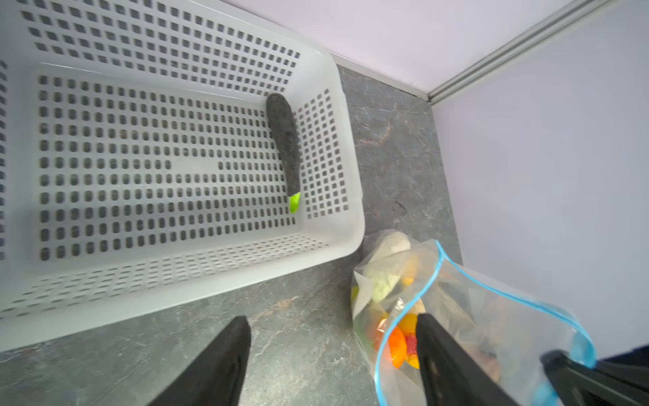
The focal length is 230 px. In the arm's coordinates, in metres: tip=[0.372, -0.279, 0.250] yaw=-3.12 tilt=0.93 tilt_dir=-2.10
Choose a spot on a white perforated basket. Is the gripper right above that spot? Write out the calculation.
White perforated basket: pixel (351, 176)
Going straight down, the gripper lands at: (215, 294)
Error right in the picture ~ 0.125 m
Error up in the picture ~ 0.133 m
Picture right, in the arm's axes = (cos(yaw), sin(yaw)) = (cos(-3.12), sin(-3.12)) = (-1.000, -0.022)
Picture up, in the arm's axes = (-sin(yaw), cos(yaw)) = (0.022, -1.000)
Move = error right * picture right + error up * picture up = 0.125 * (-1.000, -0.022) + 0.133 * (0.022, -1.000) = (-0.122, -0.136) m
Goal = tip + move = (0.372, -0.279) + (-0.122, -0.136) = (0.250, -0.415) m
Distance to move = sqrt((-0.122)**2 + (-0.136)**2) = 0.183 m
Lined up (within 0.02 m)? 0.183 >= 0.02, so no
